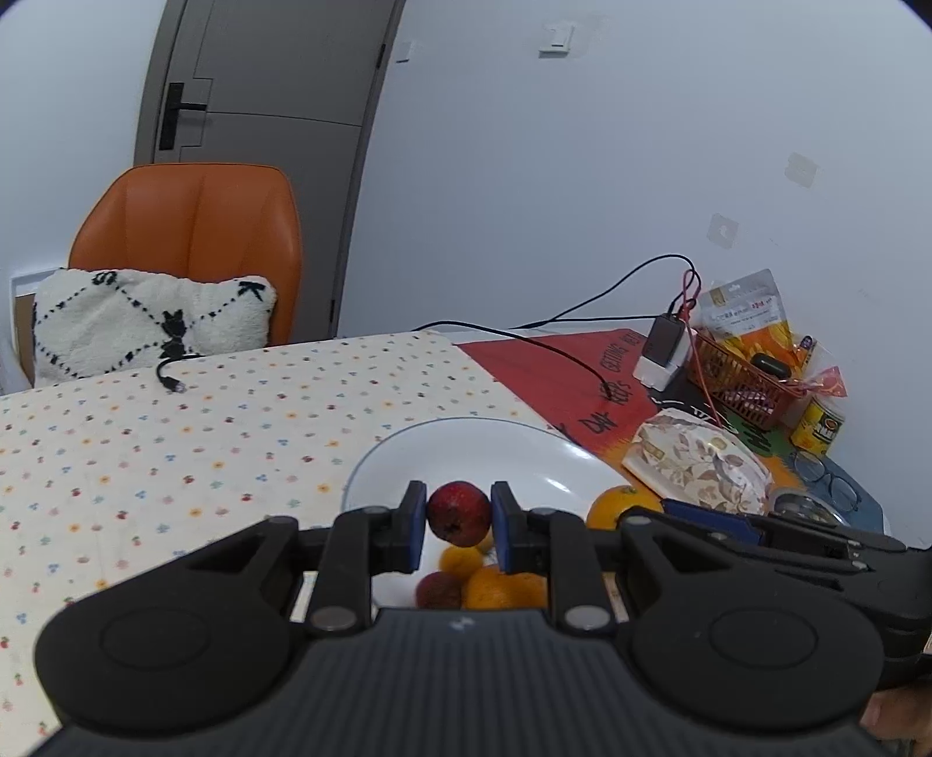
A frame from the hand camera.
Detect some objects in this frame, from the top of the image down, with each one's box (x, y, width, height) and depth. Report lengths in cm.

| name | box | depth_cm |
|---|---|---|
| orange leather chair | [69, 164, 233, 181] | 67.8 |
| white fluffy pillow | [33, 269, 243, 118] | 67.3 |
| orange snack pouch | [698, 269, 102, 109] | 61.3 |
| black power adapter | [642, 314, 44, 53] | 56.4 |
| white power strip | [633, 329, 58, 62] | 58.7 |
| red plastic basket | [689, 332, 116, 99] | 56.3 |
| yellow can | [790, 395, 55, 62] | 50.4 |
| white plate | [342, 417, 286, 190] | 32.4 |
| orange fruit | [586, 485, 76, 45] | 18.6 |
| orange fruit | [438, 545, 45, 38] | 22.4 |
| orange fruit | [463, 565, 84, 45] | 20.0 |

